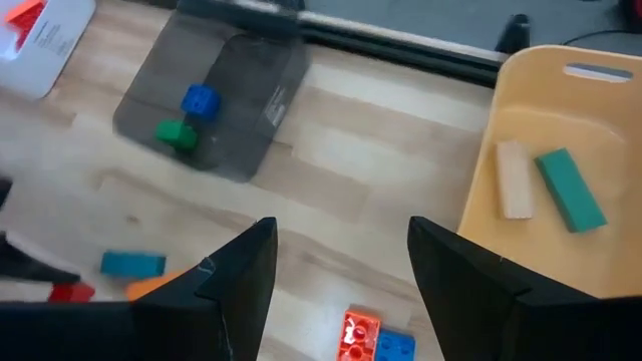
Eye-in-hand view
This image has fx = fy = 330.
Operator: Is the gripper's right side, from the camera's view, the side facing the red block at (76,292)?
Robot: no
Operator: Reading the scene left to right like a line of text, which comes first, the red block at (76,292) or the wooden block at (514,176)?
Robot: the red block
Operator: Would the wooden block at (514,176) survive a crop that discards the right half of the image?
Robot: no
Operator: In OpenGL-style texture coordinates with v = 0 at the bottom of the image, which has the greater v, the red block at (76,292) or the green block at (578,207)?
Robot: the green block
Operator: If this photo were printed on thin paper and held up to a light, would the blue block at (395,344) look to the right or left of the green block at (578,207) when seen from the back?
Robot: right
